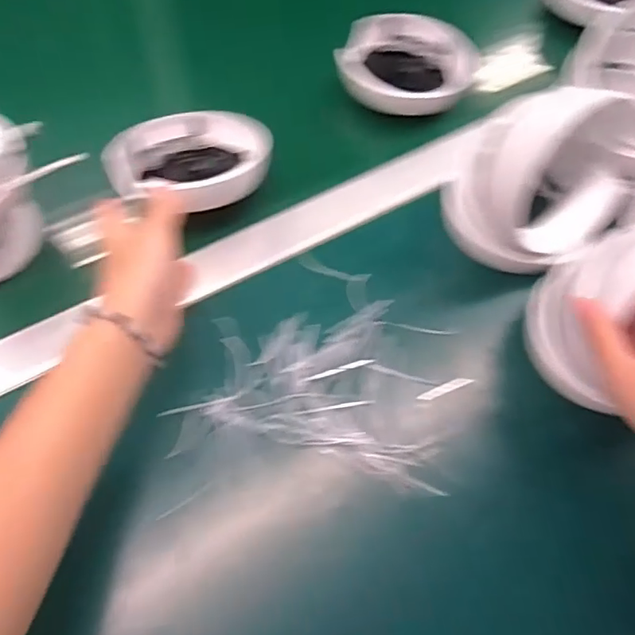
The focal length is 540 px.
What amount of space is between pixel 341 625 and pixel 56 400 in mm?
219

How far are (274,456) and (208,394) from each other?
2.44 inches

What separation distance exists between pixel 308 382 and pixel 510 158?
22.1 centimetres

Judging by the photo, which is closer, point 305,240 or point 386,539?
point 386,539

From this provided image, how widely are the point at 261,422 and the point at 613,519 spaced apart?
0.776ft

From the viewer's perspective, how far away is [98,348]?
284 millimetres

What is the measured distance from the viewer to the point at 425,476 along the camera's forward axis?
36.4 centimetres

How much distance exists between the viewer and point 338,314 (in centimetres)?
41.2

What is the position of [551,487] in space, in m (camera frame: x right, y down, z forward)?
(0.157, 0.114, 0.364)

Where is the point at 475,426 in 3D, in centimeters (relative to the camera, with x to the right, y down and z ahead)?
(11.0, 7.6, 38.0)

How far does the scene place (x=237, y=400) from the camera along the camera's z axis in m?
0.372

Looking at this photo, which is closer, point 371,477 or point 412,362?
point 371,477

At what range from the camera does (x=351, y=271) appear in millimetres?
437

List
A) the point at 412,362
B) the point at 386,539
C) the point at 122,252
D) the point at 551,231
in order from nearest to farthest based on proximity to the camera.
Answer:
the point at 122,252, the point at 386,539, the point at 412,362, the point at 551,231

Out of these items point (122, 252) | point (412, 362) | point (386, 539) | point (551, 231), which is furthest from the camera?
point (551, 231)

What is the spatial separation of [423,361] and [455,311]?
54 mm

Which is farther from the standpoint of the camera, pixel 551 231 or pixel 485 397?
pixel 551 231

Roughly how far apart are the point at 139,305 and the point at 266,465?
0.440 ft

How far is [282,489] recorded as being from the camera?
0.356 meters

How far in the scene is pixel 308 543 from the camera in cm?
35.1

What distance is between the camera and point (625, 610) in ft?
1.076

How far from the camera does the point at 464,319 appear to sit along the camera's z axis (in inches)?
16.59

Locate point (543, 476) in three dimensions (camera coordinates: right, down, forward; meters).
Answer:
(0.152, 0.107, 0.367)
